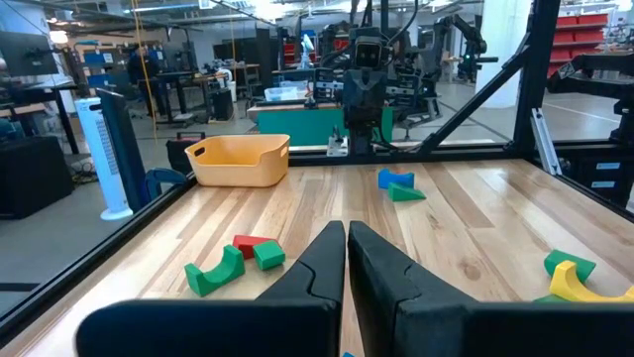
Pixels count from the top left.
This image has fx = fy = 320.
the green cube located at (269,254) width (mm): 33
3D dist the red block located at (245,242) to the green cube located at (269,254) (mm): 51
